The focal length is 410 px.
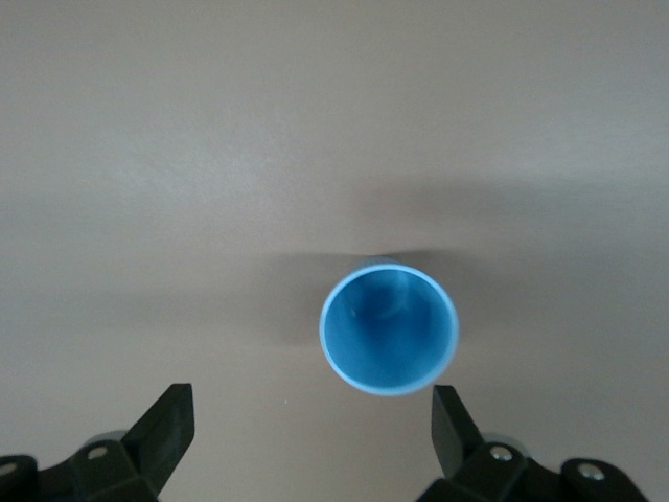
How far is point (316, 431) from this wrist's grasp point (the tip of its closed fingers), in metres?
0.238

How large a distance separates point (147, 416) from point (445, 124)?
297 mm

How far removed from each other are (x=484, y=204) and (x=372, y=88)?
0.436 ft

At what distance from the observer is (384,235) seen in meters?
0.346

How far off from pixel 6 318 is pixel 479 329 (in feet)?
1.405

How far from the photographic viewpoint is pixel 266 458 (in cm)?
38.5

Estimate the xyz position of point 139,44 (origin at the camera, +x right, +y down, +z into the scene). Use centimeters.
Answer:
(-16.0, -17.1, 32.5)

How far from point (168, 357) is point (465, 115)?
0.334 meters

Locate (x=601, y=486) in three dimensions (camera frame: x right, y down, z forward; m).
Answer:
(0.059, 0.052, 0.090)

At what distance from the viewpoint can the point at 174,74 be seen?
12.92 inches

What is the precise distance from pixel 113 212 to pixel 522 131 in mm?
351

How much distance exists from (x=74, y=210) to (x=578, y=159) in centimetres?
42.9

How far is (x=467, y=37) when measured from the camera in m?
0.318

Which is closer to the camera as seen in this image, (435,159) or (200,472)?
(435,159)

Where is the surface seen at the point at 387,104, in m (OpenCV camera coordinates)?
(0.040, -0.123, 0.328)

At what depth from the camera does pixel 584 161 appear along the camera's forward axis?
33.1 centimetres

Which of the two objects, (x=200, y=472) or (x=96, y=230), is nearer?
(x=96, y=230)

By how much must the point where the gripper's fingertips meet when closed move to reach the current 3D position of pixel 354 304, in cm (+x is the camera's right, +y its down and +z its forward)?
(2.5, -1.9, 19.0)

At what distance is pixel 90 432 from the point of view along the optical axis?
385mm

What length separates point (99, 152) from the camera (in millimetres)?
340

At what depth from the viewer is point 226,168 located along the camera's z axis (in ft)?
1.115

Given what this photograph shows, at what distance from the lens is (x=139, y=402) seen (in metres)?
0.378

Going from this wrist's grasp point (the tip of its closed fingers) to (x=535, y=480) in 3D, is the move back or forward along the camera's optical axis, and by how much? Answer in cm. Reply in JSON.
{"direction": "back", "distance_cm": 6.4}

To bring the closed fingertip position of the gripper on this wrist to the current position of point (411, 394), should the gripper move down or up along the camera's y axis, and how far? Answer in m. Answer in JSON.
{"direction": "down", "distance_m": 0.065}

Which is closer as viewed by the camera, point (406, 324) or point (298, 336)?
point (406, 324)
